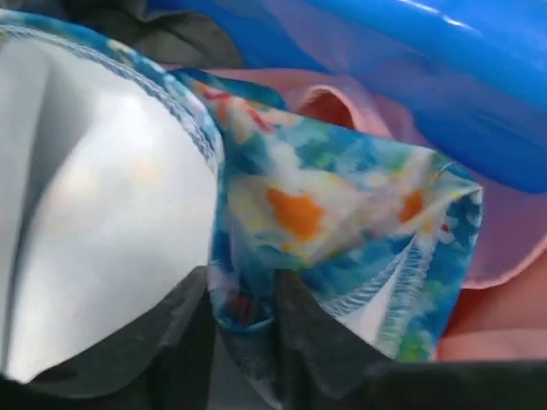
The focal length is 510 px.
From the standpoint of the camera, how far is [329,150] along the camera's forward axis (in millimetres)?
132

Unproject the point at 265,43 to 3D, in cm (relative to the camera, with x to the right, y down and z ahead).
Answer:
(-0.3, -6.2, 20.0)

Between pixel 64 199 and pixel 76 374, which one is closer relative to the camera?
pixel 76 374

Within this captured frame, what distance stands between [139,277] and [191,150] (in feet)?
0.130

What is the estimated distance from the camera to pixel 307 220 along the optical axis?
5.36 inches

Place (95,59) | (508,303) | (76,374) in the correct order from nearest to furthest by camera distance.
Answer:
(76,374) → (95,59) → (508,303)

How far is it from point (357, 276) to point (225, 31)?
4.93 inches

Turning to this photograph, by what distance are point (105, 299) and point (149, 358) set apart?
6.7 cm

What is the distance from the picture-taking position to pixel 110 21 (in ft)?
0.708

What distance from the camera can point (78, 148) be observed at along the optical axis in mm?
139

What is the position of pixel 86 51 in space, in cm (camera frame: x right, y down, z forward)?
(-4.5, -3.7, 12.3)

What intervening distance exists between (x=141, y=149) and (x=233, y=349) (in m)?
0.057

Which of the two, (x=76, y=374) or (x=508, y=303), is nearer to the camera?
(x=76, y=374)

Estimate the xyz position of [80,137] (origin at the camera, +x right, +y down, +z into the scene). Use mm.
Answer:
(-53, -18, 138)

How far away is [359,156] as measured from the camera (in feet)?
0.437

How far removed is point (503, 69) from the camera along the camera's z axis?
0.097 m

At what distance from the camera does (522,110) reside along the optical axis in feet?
0.358

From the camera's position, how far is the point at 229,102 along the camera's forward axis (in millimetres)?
129

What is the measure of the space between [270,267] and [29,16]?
85mm

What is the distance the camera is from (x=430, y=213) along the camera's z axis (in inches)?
5.44

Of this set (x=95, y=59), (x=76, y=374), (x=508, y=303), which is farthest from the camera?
(x=508, y=303)
